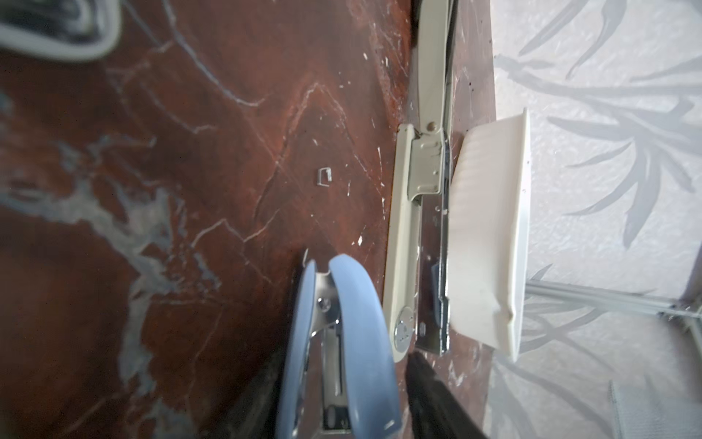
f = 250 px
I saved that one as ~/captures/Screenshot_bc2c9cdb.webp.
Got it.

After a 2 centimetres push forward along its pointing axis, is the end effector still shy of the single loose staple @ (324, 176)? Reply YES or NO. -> YES
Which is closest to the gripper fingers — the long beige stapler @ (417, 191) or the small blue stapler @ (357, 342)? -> small blue stapler
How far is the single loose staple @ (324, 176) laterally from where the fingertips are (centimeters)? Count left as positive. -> 0.7
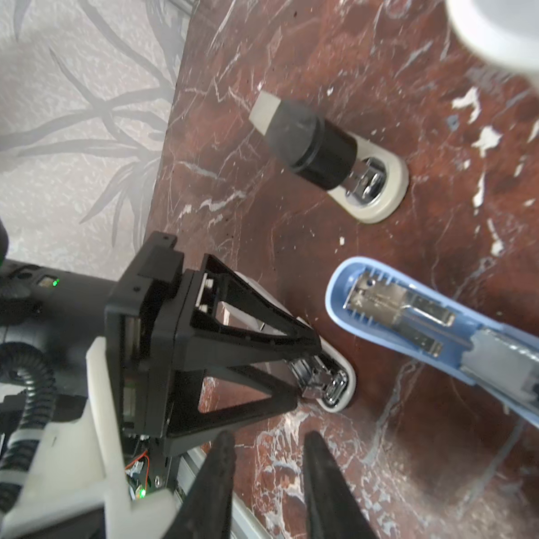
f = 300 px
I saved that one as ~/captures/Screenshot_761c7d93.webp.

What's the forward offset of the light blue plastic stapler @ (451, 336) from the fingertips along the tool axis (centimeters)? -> 2.8
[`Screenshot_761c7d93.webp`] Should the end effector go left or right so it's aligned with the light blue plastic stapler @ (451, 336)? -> right
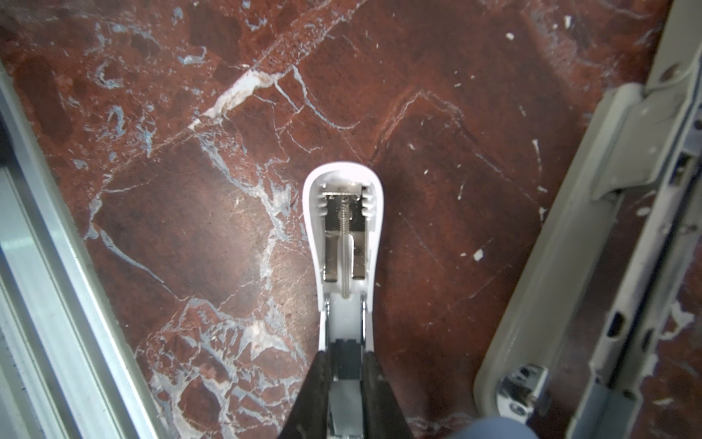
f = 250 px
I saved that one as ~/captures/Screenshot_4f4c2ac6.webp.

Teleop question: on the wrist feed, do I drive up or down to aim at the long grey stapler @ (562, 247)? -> up
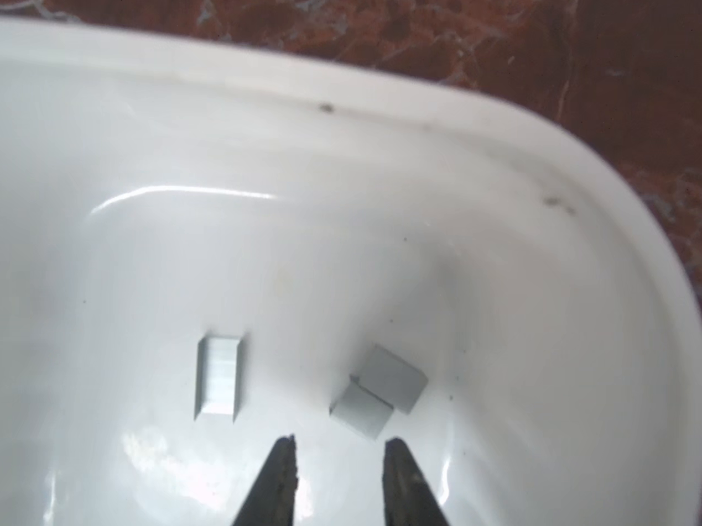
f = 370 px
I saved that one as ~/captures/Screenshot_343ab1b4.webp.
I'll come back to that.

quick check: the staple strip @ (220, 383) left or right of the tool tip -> left
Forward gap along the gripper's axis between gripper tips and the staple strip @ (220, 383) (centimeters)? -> 2.6
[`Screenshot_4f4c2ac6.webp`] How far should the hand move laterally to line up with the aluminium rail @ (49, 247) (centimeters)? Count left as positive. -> 16.0
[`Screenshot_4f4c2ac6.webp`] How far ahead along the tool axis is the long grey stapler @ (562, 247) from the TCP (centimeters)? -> 2.7
